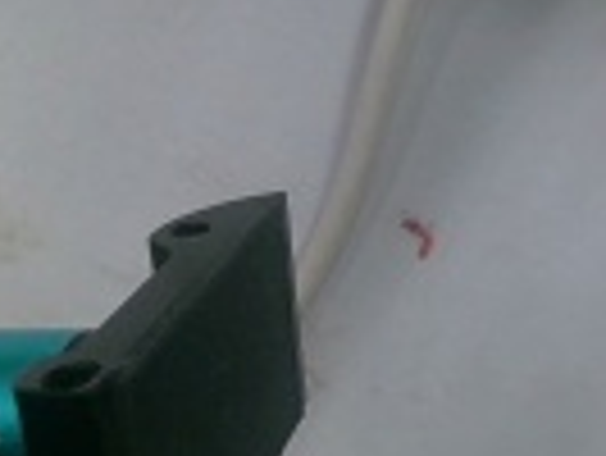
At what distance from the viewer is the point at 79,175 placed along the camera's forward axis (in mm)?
262

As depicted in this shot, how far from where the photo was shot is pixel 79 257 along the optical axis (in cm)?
26.8

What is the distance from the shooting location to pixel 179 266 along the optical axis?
9.6 centimetres

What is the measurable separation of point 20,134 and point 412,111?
0.309 ft

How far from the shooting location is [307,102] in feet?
0.813

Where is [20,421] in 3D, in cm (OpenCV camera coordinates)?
(-2.0, 1.4, 7.9)

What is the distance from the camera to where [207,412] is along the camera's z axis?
0.091 metres

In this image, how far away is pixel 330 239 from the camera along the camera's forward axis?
0.253m

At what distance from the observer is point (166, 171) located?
258 millimetres

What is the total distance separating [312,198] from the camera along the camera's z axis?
0.834ft

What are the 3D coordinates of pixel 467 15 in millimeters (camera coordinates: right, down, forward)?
(39, -51, 236)

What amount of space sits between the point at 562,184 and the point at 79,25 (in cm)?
12.1

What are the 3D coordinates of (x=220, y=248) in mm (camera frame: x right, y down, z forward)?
(-7, 2, 98)

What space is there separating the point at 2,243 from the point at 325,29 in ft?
0.319

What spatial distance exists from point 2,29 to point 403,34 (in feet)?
0.311

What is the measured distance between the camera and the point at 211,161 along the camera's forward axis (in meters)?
0.256
